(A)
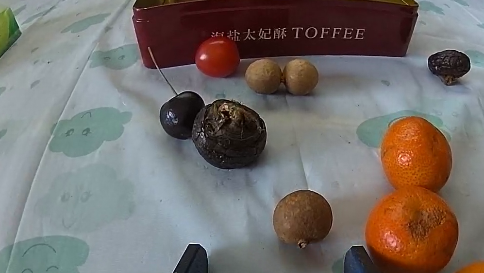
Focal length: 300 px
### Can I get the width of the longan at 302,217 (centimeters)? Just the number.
2.6

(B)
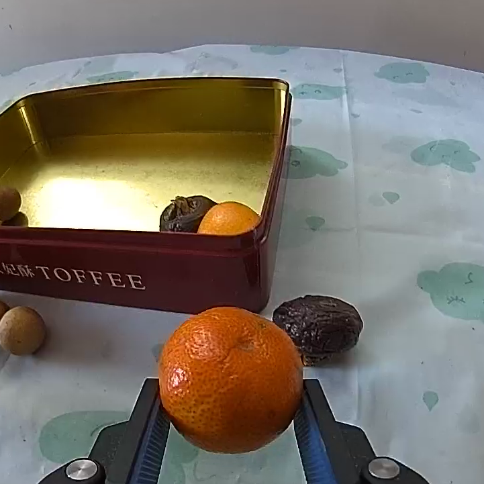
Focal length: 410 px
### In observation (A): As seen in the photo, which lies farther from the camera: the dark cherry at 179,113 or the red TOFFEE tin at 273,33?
red TOFFEE tin

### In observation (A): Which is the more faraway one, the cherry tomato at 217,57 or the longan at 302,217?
cherry tomato

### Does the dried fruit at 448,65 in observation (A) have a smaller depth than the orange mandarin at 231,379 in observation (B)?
no

